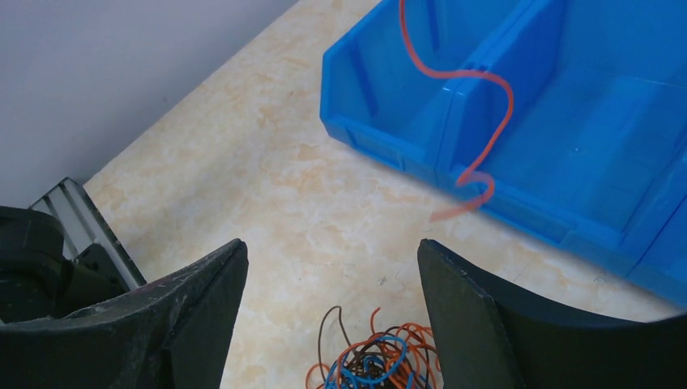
Would a 30 cm advance of the TCP along its approach vector fall short of the blue three-compartment bin near <583, 106>? Write 1 for yes and 0 for no. 0
How far should the hand move laterally to line up with the blue three-compartment bin near <583, 106>? About 25.0 cm right.
